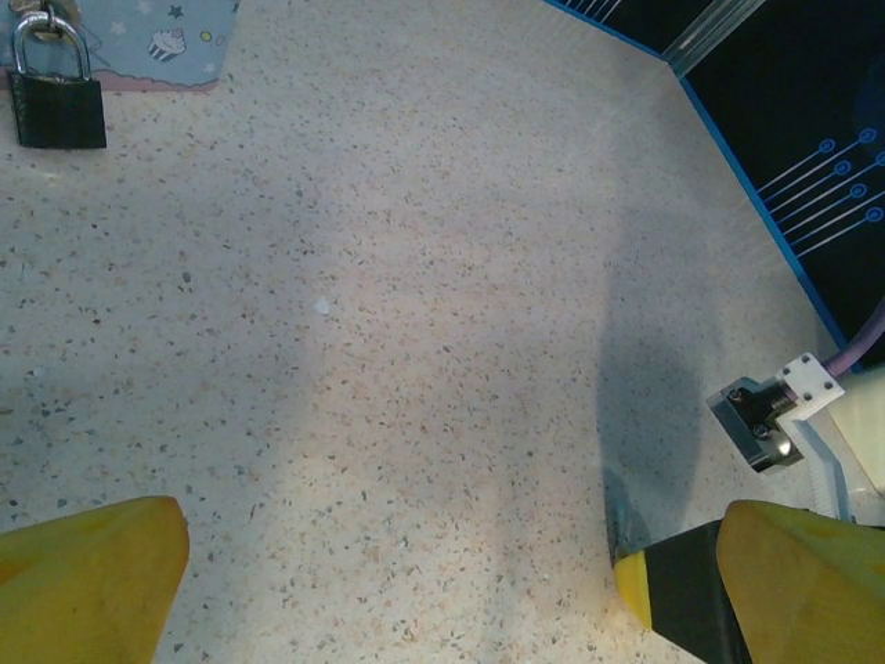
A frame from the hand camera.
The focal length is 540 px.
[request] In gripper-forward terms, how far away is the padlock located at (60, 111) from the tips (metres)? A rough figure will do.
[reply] 0.17 metres.
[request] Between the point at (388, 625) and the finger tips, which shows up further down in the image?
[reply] The point at (388, 625).
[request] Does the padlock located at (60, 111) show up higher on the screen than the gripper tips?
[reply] Yes.
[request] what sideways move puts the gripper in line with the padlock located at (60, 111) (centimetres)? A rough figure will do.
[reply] Left by 16 centimetres.
